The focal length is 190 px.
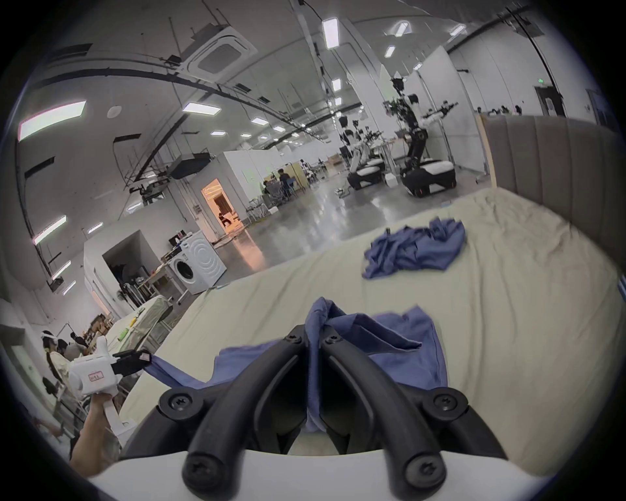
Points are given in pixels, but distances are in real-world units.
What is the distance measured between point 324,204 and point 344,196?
0.472m

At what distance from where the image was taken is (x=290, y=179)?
6.940 m

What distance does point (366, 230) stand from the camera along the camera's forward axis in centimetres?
200.0

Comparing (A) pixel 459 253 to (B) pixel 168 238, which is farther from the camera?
(B) pixel 168 238

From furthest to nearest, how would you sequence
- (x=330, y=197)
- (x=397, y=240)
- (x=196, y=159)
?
1. (x=196, y=159)
2. (x=330, y=197)
3. (x=397, y=240)

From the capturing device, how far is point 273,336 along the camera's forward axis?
51.7 cm

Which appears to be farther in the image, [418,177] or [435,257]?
[418,177]

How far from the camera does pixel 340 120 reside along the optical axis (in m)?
3.226

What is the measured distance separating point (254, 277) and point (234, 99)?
552.6 cm

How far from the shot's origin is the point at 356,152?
3.420 meters

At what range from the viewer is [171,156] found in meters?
5.791

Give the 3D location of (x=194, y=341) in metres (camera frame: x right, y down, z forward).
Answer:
(-0.539, 0.411, 0.668)

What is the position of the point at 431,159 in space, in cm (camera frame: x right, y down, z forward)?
(167.7, -129.6, 205.8)

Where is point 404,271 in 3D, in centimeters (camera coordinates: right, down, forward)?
(27.1, 6.1, 50.4)

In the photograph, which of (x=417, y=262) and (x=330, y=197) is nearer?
(x=417, y=262)

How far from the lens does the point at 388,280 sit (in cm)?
50.9

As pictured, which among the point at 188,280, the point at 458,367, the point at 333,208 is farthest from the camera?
the point at 333,208

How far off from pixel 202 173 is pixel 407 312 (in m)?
8.623

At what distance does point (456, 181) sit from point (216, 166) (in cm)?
781.9

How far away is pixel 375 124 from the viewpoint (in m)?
4.720

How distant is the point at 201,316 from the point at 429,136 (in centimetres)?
419.0

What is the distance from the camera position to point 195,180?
6694 millimetres

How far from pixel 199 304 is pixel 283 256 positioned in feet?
4.922
